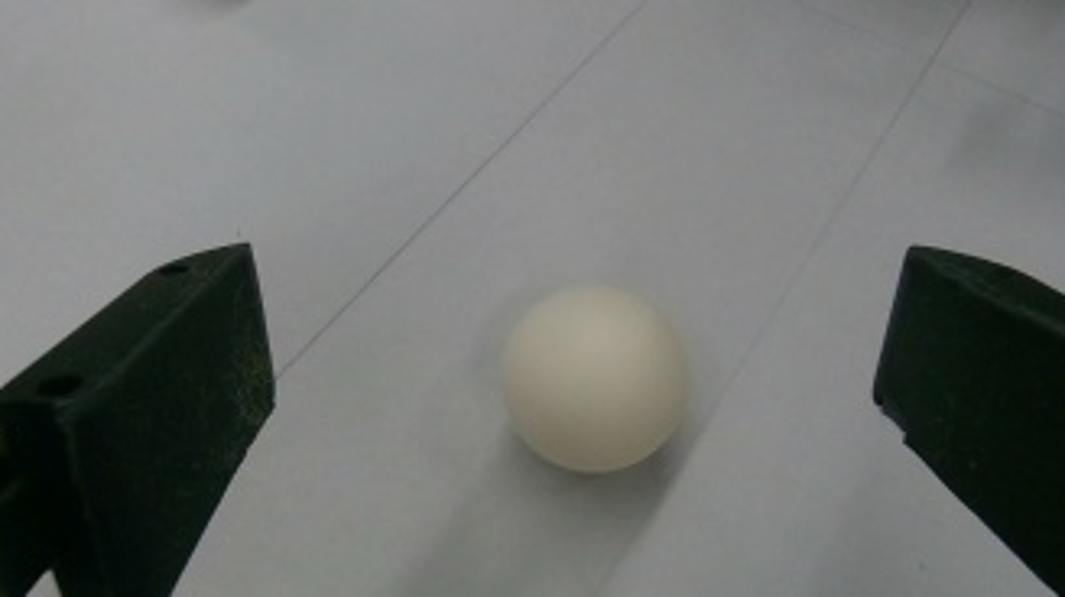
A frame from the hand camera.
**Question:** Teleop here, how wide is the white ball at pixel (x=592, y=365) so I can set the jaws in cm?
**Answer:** 3.8 cm

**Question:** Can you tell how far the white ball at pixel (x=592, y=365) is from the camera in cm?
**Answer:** 13.9 cm

